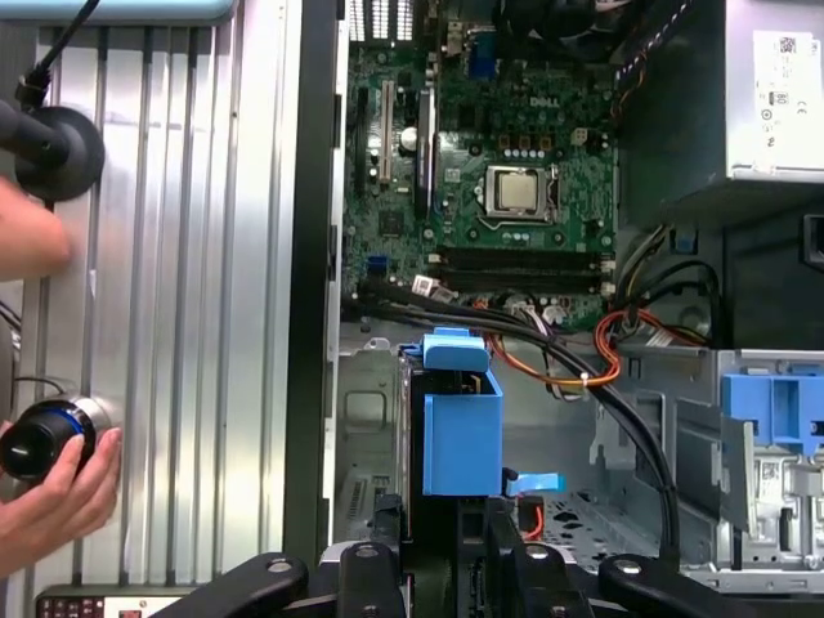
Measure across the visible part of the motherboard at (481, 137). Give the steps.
True size ≈ 22.0 cm
Edge pixels: (477, 296), (485, 28)
Apparent size = √((485 - 477)² + (296 - 28)²) = 268 px
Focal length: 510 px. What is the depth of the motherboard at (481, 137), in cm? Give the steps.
Depth = focal length · true size / apparent size = 510 · 22.0 / 268 = 41.9 cm
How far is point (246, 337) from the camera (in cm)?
44.7
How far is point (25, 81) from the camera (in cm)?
41.2
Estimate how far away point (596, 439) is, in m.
0.397
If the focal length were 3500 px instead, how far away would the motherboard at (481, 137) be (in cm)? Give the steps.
Depth = focal length · true size / apparent size = 3500 · 22.0 / 268 = 287.3 cm
